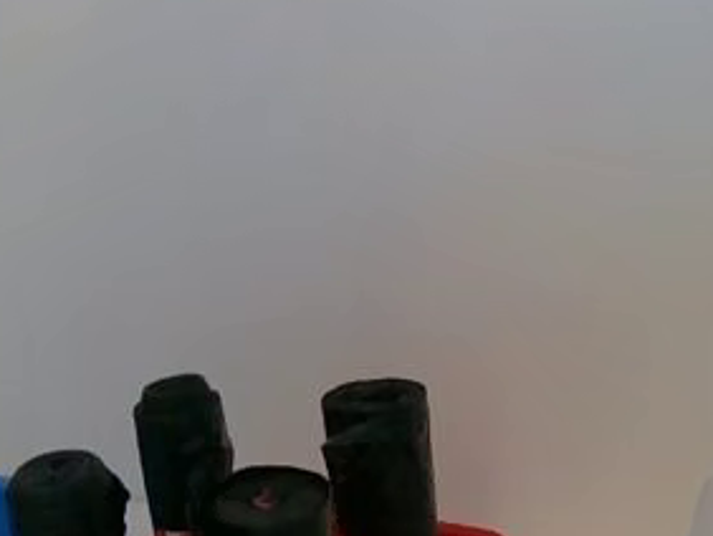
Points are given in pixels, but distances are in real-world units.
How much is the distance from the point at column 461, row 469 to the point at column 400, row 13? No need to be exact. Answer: 10 inches
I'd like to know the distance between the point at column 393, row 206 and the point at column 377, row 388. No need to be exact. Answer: 6 inches
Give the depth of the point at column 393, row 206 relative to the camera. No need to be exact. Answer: 23 inches
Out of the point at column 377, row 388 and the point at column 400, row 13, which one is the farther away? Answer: the point at column 400, row 13
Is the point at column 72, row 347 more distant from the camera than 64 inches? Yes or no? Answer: no
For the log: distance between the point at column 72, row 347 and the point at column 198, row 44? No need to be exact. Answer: 9 inches
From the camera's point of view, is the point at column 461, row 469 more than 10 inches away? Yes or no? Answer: yes
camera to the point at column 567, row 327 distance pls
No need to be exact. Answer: 22 inches
